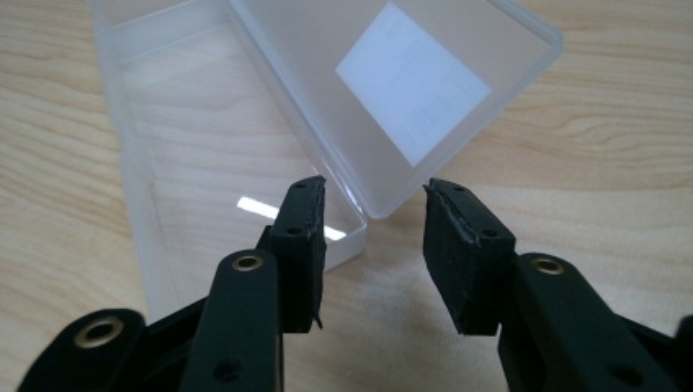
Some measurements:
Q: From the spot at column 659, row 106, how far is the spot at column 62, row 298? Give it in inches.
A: They're about 10.1 inches apart.
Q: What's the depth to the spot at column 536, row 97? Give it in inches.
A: The depth is 6.4 inches.
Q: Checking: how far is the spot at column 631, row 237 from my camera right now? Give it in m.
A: 0.126 metres.
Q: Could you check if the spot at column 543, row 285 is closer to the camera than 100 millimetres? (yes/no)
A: yes
